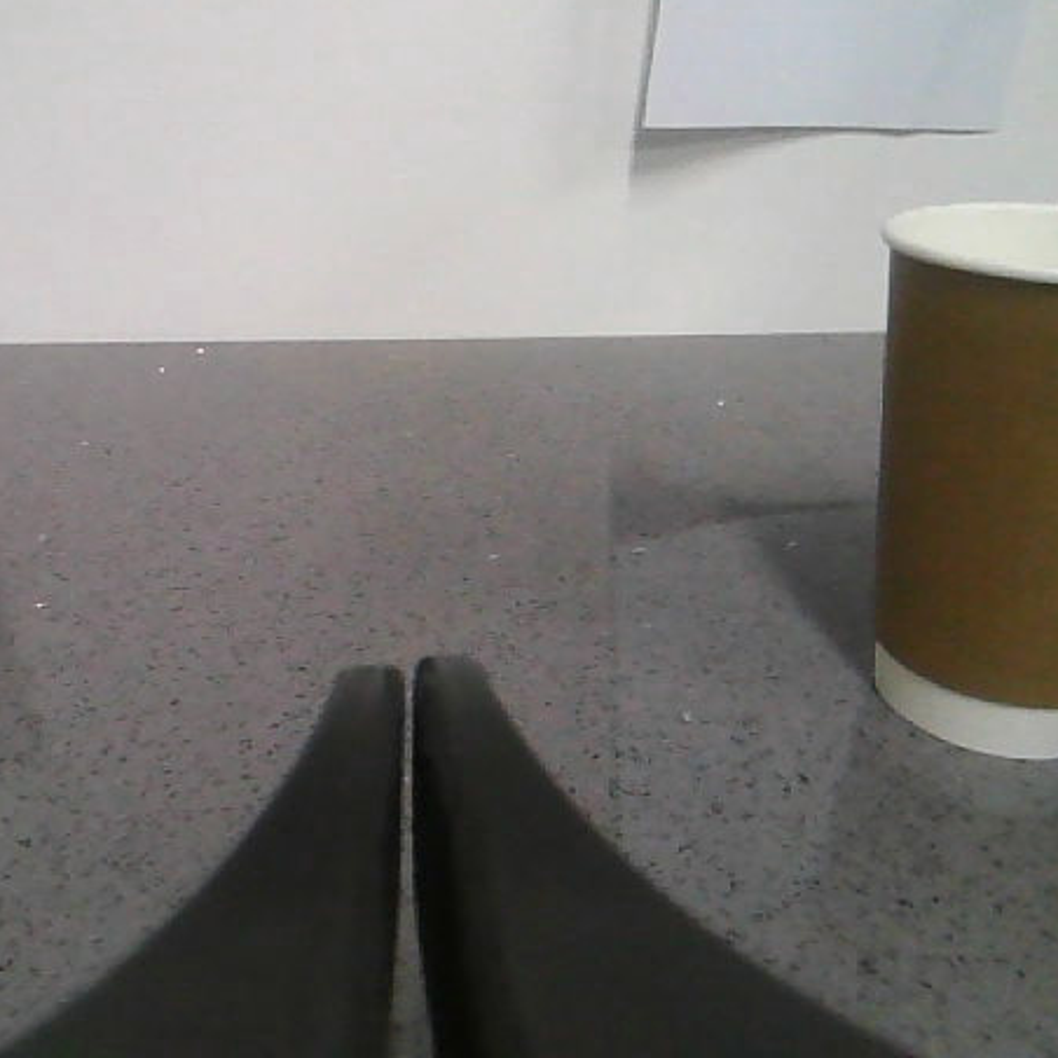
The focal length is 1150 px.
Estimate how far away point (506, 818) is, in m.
0.08
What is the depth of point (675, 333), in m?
0.67
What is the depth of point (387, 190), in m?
0.64
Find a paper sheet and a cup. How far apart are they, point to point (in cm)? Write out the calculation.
Paper sheet: pixel (787, 29), depth ~ 59.7 cm
Cup: pixel (1026, 478), depth ~ 26.7 cm
Gap in the image plane ~ 22.7 cm
Depth gap = 59.7 - 26.7 = 33.0 cm
Total distance = sqrt(gap in the image plane**2 + depth gap**2) = sqrt(22.7**2 + 33.0**2) = 40.1 cm
